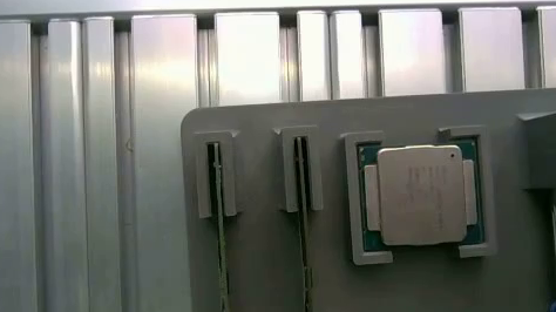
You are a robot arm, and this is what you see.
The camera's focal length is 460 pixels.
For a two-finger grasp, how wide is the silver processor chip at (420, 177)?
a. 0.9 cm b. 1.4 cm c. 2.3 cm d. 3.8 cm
d
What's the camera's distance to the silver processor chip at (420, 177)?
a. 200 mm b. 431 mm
a
